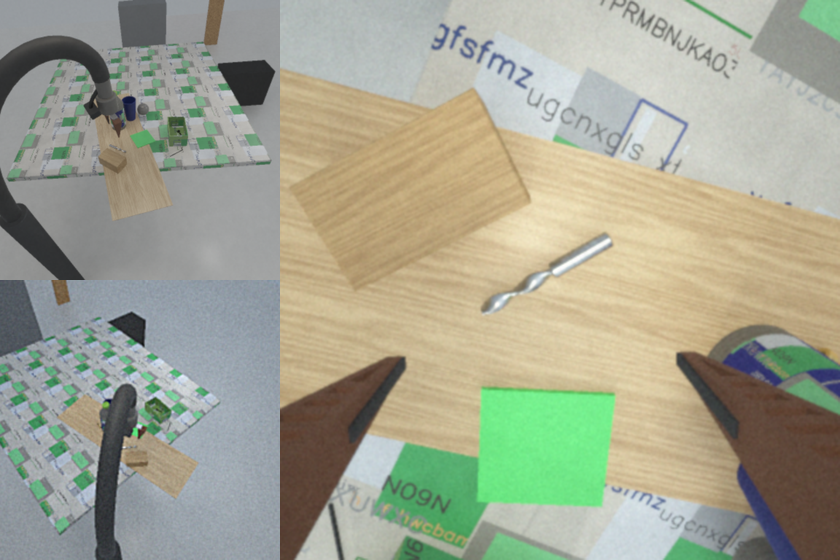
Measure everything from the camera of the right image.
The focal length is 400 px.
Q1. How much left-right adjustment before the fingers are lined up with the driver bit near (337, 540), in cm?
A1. left 13.8 cm

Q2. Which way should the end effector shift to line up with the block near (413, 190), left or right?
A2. left

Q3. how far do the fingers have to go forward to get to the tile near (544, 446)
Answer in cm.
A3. 11.6 cm

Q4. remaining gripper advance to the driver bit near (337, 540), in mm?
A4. 119 mm

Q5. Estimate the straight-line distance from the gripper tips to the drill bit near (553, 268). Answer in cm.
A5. 10.6 cm

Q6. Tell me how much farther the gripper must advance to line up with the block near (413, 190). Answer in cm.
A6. 6.8 cm

